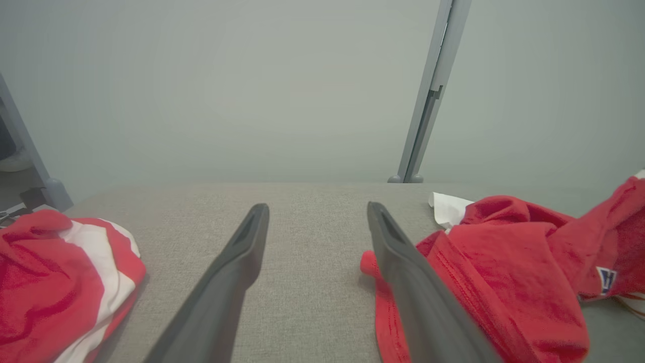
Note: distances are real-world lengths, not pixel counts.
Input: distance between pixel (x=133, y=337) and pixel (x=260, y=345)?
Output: 10.0 cm
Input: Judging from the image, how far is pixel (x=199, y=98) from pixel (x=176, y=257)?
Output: 45.0 cm
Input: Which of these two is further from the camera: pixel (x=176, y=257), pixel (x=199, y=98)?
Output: pixel (x=199, y=98)
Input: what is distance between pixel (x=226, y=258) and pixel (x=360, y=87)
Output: 61.8 cm
